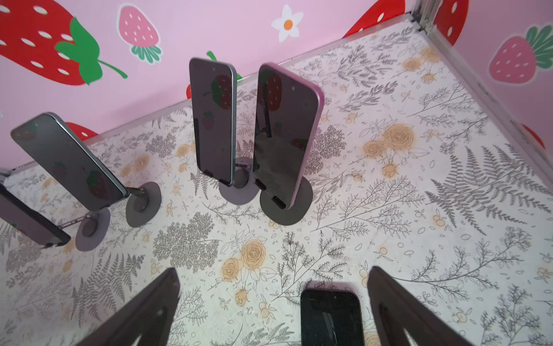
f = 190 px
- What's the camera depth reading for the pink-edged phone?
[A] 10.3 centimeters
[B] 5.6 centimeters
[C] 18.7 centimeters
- [C]
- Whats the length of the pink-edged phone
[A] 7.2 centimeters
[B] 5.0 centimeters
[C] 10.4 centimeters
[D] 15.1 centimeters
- [D]
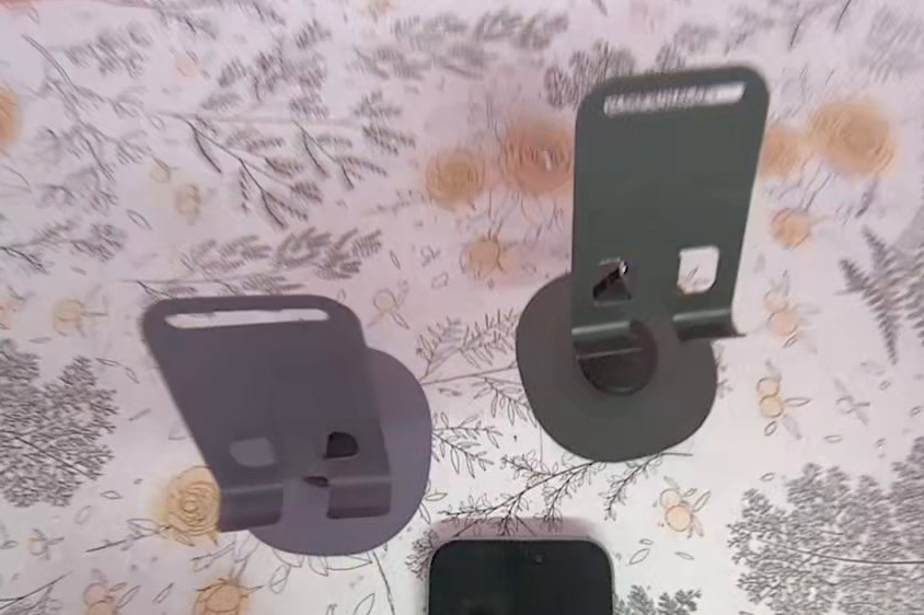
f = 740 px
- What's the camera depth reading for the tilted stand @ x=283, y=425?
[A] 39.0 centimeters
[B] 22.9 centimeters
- [B]
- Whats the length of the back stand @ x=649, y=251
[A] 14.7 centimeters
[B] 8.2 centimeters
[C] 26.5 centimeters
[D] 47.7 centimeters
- [A]
